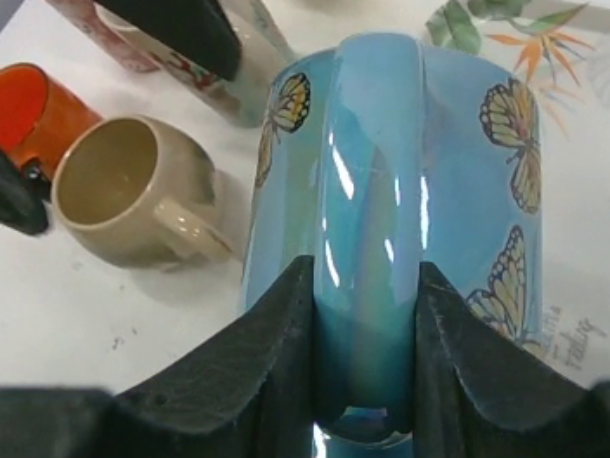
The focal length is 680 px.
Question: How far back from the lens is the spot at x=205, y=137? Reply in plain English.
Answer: The distance between the lens and the spot at x=205, y=137 is 55.2 cm.

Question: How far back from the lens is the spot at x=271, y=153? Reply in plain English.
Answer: The distance between the lens and the spot at x=271, y=153 is 18.1 cm.

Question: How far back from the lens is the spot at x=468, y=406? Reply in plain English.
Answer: The distance between the lens and the spot at x=468, y=406 is 7.0 cm.

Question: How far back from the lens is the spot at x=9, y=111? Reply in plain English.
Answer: The distance between the lens and the spot at x=9, y=111 is 56.4 cm.

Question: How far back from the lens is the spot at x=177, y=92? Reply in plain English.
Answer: The distance between the lens and the spot at x=177, y=92 is 58.6 cm.

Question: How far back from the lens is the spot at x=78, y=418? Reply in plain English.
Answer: The distance between the lens and the spot at x=78, y=418 is 3.9 cm.

